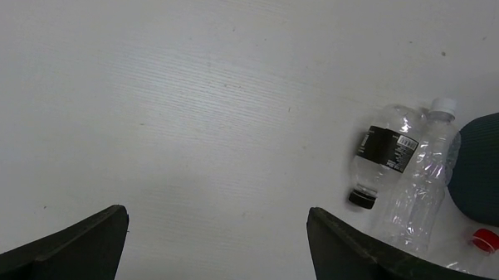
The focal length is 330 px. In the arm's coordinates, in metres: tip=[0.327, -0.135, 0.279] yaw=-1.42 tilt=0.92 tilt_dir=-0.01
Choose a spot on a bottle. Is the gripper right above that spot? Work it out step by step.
Bottle: at (388, 144)
Where the gripper would land: (180, 193)
Error right in the image ~ 0.244 m
Error up in the image ~ 0.059 m
Image right, in the arm's axes = (cos(yaw), sin(yaw)) = (cos(-1.42), sin(-1.42)) = (0.150, -0.989)
Image up, in the arm's axes = (-sin(yaw), cos(yaw)) = (0.989, 0.150)
Move = error right * image right + error up * image up = 0.244 * (0.150, -0.989) + 0.059 * (0.989, 0.150) = (0.095, -0.232) m
Goal = tip + move = (0.327, -0.135) + (0.095, -0.232) = (0.422, -0.367) m
Distance to move = sqrt(0.095**2 + (-0.232)**2) = 0.251 m
Lined up (within 0.02 m)? 0.251 >= 0.02, so no
